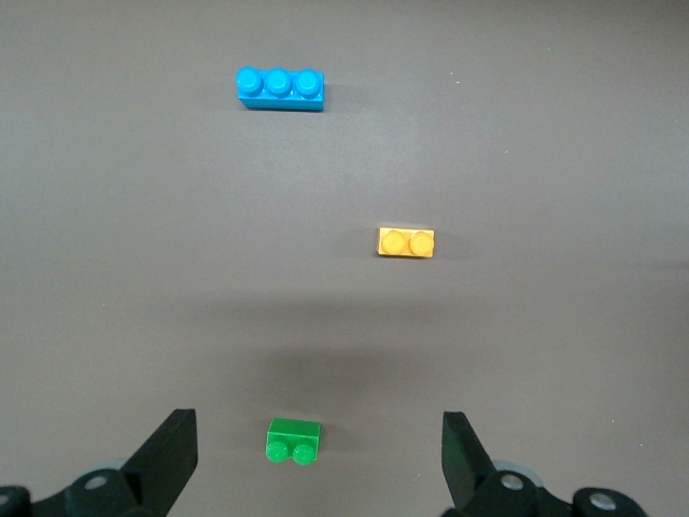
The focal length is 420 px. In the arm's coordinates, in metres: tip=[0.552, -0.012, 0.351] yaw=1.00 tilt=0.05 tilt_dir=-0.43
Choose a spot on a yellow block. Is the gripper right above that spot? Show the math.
Yellow block: pixel (395, 241)
Spot straight below the gripper: (337, 274)
Error right in the picture ≈ 0.066 m
Error up in the picture ≈ 0.043 m
Picture right, in the arm's axes = (cos(yaw), sin(yaw)) = (cos(1.00), sin(1.00)) = (0.540, 0.841)
Picture up, in the arm's axes = (-sin(yaw), cos(yaw)) = (-0.841, 0.540)
Move = error right × picture right + error up × picture up = 0.066 × (0.540, 0.841) + 0.043 × (-0.841, 0.540) = (-0.001, 0.079) m
New position = tip + move = (0.552, -0.012) + (-0.001, 0.079) = (0.551, 0.067) m
Distance to move = √((-0.001)² + 0.079²) = 0.079 m
Lined up (within 0.02 m)? 0.079 ≥ 0.02, so no
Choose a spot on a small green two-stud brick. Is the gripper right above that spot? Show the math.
Small green two-stud brick: pixel (293, 438)
Spot straight below the gripper: (337, 274)
Error right in the picture ≈ -0.057 m
Error up in the picture ≈ -0.193 m
Picture right, in the arm's axes = (cos(yaw), sin(yaw)) = (cos(1.00), sin(1.00)) = (0.540, 0.841)
Picture up, in the arm's axes = (-sin(yaw), cos(yaw)) = (-0.841, 0.540)
Move = error right × picture right + error up × picture up = -0.057 × (0.540, 0.841) + (-0.193) × (-0.841, 0.540) = (0.132, -0.152) m
New position = tip + move = (0.552, -0.012) + (0.132, -0.152) = (0.684, -0.164) m
Distance to move = √(0.132² + (-0.152)²) = 0.201 m
Lined up (within 0.02 m)? 0.201 ≥ 0.02, so no
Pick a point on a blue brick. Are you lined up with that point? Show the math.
Blue brick: pixel (276, 88)
Spot straight below the gripper: (337, 274)
Error right in the picture ≈ -0.062 m
Error up in the picture ≈ 0.211 m
Picture right, in the arm's axes = (cos(yaw), sin(yaw)) = (cos(1.00), sin(1.00)) = (0.540, 0.841)
Picture up, in the arm's axes = (-sin(yaw), cos(yaw)) = (-0.841, 0.540)
Move = error right × picture right + error up × picture up = -0.062 × (0.540, 0.841) + 0.211 × (-0.841, 0.540) = (-0.211, 0.062) m
New position = tip + move = (0.552, -0.012) + (-0.211, 0.062) = (0.341, 0.050) m
Distance to move = √((-0.211)² + 0.062²) = 0.220 m
Lined up (within 0.02 m)? 0.220 ≥ 0.02, so no
